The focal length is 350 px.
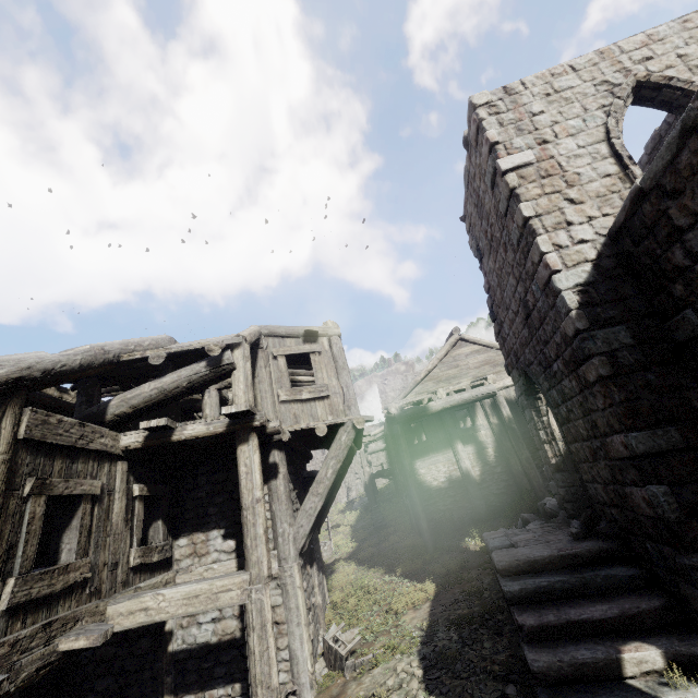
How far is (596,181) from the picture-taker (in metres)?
6.75

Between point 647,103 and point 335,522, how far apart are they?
27815 mm

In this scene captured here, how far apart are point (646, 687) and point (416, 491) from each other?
364 inches

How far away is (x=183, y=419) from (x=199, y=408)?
7.10 feet

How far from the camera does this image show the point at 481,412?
1684 cm

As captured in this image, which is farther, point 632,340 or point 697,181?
point 632,340

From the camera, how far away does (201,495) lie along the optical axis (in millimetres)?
8219

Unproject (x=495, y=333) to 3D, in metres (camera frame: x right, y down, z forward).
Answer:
(4.92, -0.53, 11.70)

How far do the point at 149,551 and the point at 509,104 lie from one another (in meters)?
12.2

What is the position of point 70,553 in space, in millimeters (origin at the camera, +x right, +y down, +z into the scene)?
(-4133, 3033, 5176)

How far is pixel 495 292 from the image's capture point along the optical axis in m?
10.6

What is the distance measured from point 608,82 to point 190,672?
587 inches

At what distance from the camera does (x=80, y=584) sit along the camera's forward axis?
5215mm

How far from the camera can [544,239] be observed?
21.6 feet

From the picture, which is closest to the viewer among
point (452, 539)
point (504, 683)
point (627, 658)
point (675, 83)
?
point (627, 658)

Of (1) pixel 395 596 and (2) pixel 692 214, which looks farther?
(1) pixel 395 596

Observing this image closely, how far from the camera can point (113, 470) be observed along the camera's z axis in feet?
20.9

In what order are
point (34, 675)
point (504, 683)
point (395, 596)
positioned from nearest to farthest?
point (34, 675) → point (504, 683) → point (395, 596)

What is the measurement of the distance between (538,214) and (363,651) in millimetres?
10189

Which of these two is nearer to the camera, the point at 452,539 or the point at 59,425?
the point at 59,425

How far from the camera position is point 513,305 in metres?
9.27

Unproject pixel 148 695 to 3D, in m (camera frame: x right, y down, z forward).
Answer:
(-3.94, 6.81, 6.86)

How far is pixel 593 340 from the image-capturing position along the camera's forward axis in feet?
19.1
